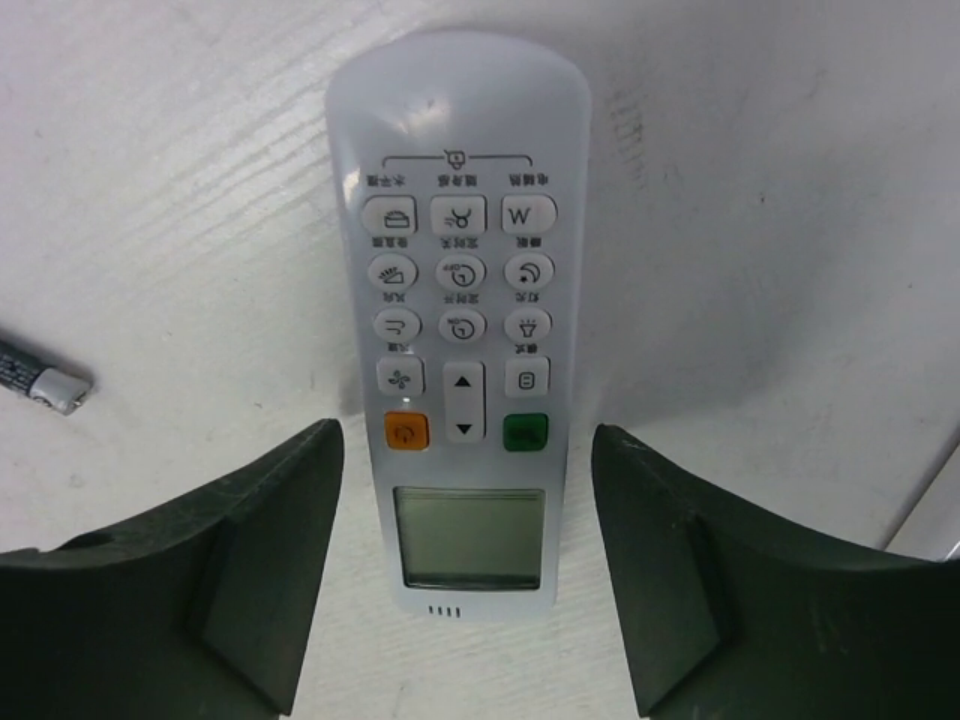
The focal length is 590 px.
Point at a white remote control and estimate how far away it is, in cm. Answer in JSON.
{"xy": [458, 128], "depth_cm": 10.1}
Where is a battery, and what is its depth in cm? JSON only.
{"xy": [27, 375], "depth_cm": 14.7}
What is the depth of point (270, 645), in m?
0.099
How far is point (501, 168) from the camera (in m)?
0.104
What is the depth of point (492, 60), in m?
0.098
